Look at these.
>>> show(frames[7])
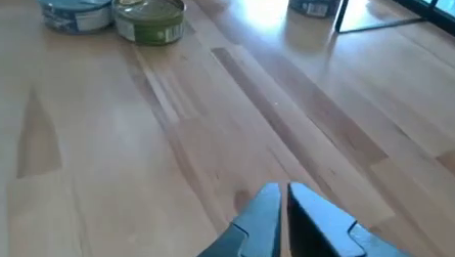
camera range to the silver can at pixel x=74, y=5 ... 40.1 cm
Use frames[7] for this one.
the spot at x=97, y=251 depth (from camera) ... 22.0 cm
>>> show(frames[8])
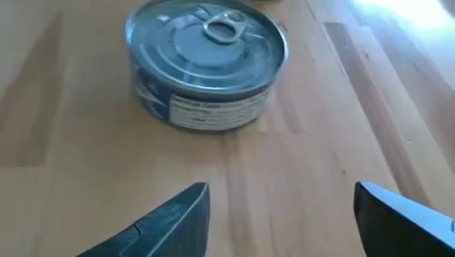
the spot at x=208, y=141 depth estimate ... 18.0 cm
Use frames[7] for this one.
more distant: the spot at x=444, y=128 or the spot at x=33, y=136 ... the spot at x=444, y=128
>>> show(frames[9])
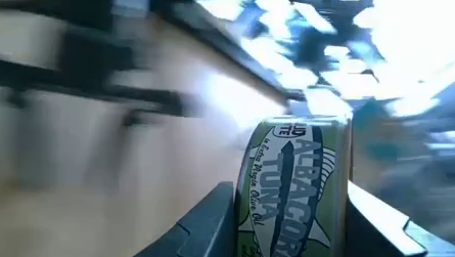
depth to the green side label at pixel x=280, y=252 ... 8.0 cm
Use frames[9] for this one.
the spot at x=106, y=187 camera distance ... 32.1 cm
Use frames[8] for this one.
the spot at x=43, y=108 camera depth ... 17.9 cm
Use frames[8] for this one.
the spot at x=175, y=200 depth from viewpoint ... 8.9 cm
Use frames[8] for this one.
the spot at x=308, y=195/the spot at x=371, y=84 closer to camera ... the spot at x=308, y=195
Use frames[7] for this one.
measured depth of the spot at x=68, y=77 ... 35.4 cm
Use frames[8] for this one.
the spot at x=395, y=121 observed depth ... 21.1 cm
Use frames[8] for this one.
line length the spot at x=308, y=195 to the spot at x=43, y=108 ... 14.3 cm
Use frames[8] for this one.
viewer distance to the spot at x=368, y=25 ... 28.0 cm
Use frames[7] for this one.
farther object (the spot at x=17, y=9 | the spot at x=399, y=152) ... the spot at x=17, y=9
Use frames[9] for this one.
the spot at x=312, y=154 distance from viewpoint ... 8.6 cm
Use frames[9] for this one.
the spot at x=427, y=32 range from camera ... 235.7 cm
